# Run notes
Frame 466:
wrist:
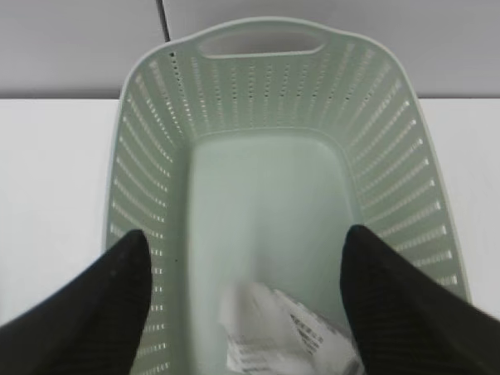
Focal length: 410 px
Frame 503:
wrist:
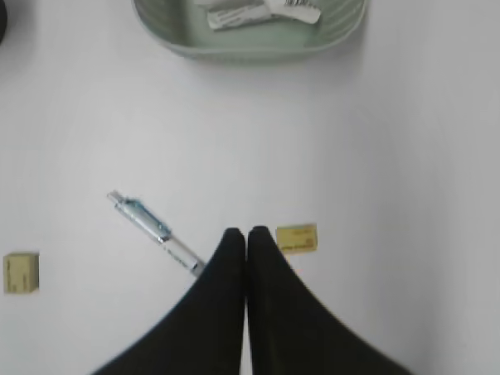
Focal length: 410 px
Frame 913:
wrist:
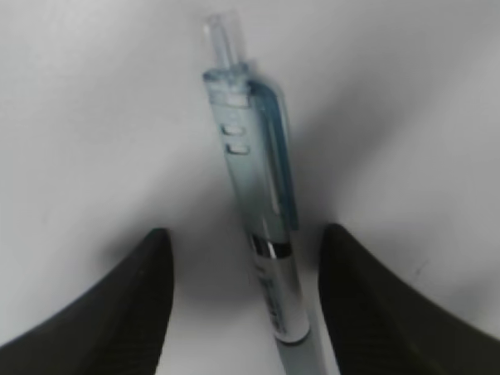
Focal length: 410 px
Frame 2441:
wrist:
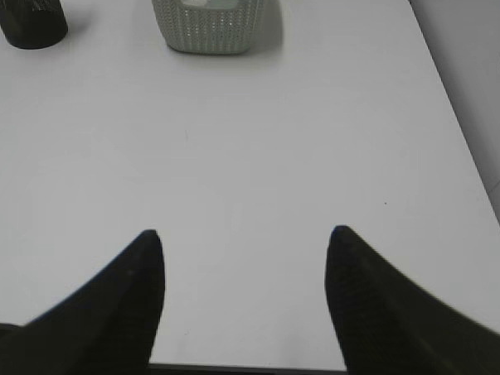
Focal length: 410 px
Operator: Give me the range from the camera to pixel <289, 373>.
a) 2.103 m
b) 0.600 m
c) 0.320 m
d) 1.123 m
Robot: c
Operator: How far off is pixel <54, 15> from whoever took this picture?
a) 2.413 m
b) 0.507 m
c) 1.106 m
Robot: b
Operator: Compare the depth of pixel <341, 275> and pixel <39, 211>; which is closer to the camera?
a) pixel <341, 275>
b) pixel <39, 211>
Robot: a
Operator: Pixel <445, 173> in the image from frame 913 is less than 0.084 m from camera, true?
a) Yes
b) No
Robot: b
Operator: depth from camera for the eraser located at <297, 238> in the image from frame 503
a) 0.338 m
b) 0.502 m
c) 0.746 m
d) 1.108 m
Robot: a
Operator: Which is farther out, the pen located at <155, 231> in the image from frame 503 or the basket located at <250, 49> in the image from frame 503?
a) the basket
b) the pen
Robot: b
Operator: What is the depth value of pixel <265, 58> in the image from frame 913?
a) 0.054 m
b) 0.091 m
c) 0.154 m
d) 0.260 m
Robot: b
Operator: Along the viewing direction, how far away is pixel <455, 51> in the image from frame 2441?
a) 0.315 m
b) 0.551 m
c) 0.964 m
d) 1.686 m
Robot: b
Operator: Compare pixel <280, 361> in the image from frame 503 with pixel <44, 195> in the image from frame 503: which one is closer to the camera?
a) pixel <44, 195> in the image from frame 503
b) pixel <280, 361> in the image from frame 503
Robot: b
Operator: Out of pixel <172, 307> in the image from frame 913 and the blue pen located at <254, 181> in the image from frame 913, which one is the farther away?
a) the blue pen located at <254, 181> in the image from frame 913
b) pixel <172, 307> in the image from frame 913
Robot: b
